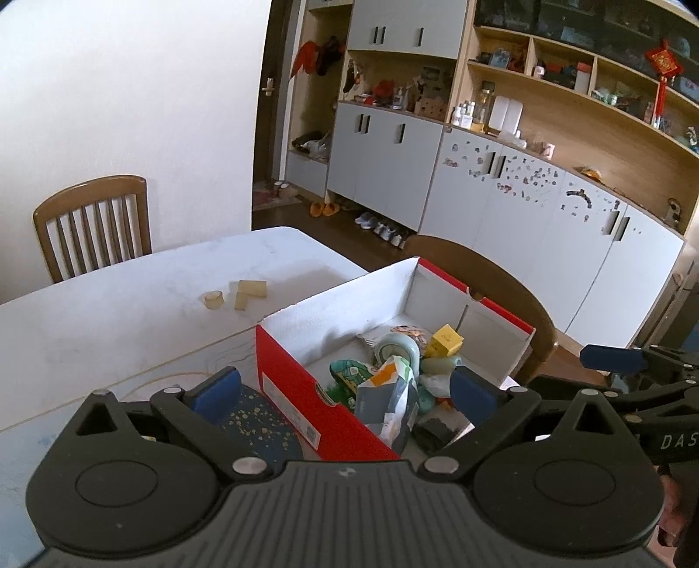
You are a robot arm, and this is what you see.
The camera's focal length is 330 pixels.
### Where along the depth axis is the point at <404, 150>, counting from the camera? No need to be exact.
about 7 feet

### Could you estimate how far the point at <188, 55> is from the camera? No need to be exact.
about 3 feet

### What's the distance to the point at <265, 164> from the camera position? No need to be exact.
about 10 feet

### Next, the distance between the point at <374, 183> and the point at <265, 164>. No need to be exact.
about 4 feet

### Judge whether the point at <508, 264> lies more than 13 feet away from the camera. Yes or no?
no

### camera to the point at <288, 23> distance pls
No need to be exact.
about 8 feet

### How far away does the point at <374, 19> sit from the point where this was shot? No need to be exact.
about 6 feet

